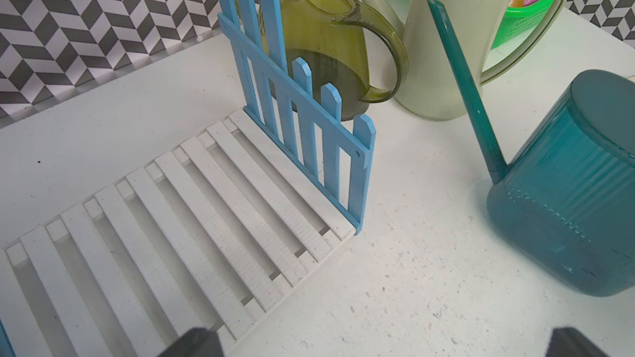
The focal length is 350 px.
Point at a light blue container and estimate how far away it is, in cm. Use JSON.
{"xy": [617, 197], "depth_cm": 27.3}
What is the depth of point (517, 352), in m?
0.335
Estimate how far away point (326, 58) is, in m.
0.455
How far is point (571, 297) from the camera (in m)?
0.368
